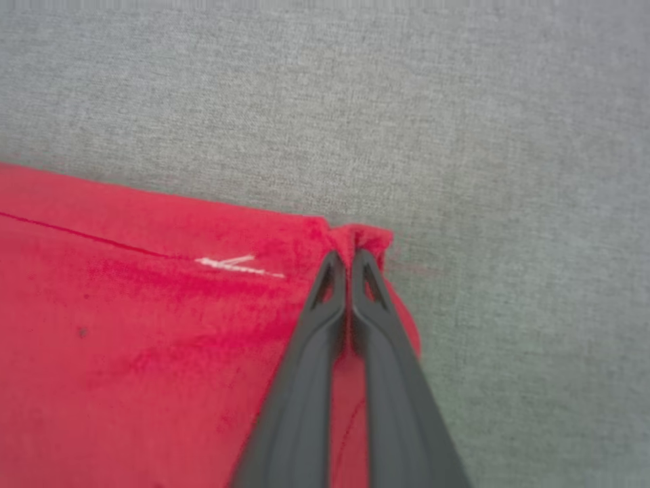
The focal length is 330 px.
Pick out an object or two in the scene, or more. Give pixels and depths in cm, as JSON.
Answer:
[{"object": "garment", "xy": [115, 304], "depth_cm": 13.1}]

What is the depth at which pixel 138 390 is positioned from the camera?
12.6 centimetres

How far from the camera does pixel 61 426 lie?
0.412 ft

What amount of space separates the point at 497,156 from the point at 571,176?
0.105 feet

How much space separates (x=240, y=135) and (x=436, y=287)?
0.334 feet

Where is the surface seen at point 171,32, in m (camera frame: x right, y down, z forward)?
(-0.072, -0.099, 0.156)

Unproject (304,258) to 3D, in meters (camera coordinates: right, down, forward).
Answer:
(-0.008, 0.005, 0.123)

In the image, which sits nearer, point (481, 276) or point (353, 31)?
point (481, 276)

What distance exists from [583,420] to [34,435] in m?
0.207

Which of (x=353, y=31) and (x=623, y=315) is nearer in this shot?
(x=623, y=315)

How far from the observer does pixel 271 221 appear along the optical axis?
0.129 meters

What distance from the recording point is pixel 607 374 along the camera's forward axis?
0.118 meters

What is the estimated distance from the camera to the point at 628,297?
0.121 meters

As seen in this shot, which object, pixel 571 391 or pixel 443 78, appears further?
pixel 443 78

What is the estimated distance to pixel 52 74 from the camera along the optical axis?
0.156 meters

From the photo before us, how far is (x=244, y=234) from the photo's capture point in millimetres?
129

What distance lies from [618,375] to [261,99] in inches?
7.18

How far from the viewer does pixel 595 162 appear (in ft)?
0.429
